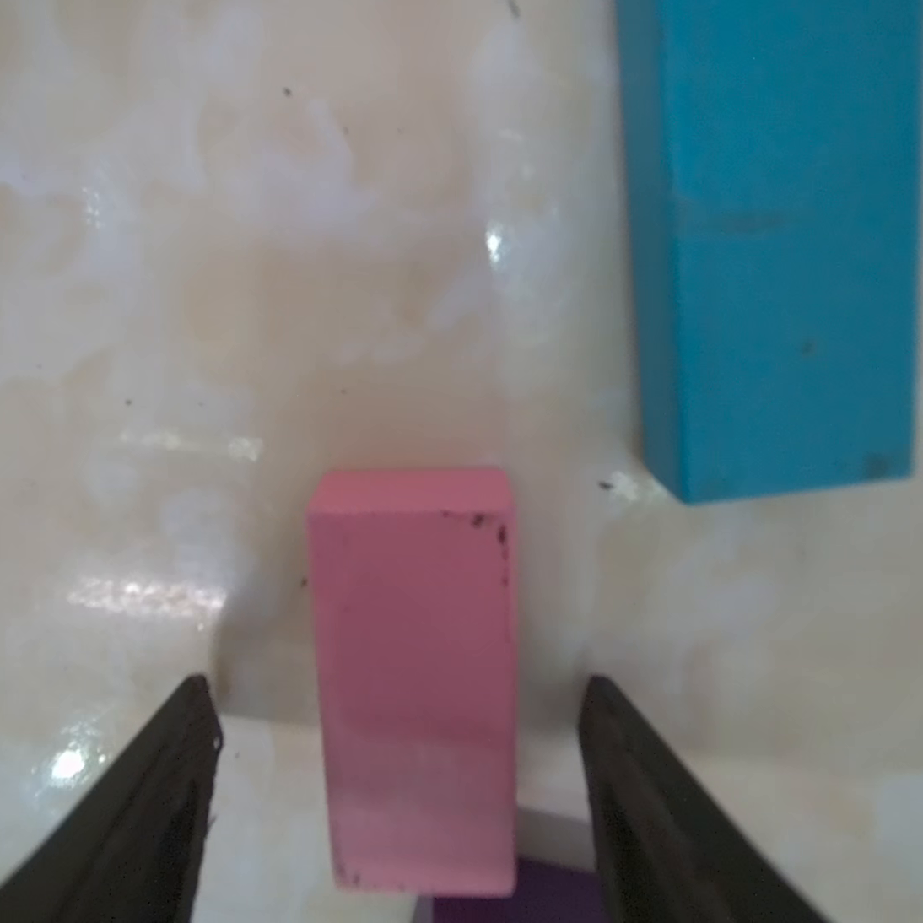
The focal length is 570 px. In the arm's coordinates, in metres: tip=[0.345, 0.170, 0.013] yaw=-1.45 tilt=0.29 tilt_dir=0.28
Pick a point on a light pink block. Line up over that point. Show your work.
Light pink block: at (417, 681)
Going straight down, the gripper lands at: (409, 724)
Offset right in the picture ≈ 0.001 m
Offset up in the picture ≈ 0.019 m
Picture right, in the arm's axes = (cos(yaw), sin(yaw)) = (cos(-1.45), sin(-1.45)) = (0.121, -0.993)
Picture up, in the arm's axes = (-sin(yaw), cos(yaw)) = (0.993, 0.121)
Move = offset right · picture right + offset up · picture up = 0.001 · (0.121, -0.993) + 0.019 · (0.993, 0.121) = (0.019, 0.001) m
Goal = tip + move = (0.345, 0.170) + (0.019, 0.001) = (0.364, 0.171) m
Length of the move = √(0.019² + 0.001²) = 0.019 m
Lined up before the move (within 0.02 m)? 0.019 < 0.02, so yes
